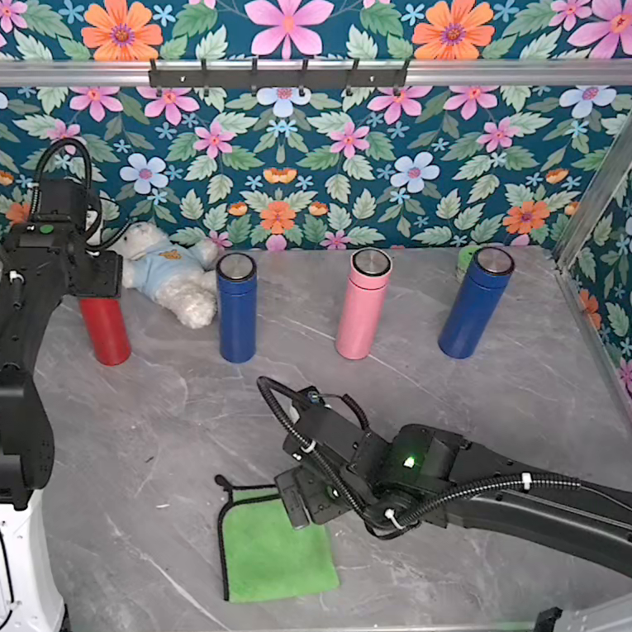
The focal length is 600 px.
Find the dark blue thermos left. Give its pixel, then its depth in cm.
(237, 287), 91.8 cm
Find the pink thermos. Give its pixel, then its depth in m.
(362, 303), 0.965 m
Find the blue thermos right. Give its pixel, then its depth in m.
(477, 301), 0.967 m
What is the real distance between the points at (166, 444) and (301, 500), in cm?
33.5
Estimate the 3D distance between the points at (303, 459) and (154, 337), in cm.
56.1
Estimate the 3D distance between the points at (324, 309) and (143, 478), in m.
0.452
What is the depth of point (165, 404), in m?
1.014
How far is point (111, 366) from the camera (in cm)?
106.1
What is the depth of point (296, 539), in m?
0.851
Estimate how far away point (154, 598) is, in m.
0.823
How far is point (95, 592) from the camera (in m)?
0.830
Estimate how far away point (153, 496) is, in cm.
91.7
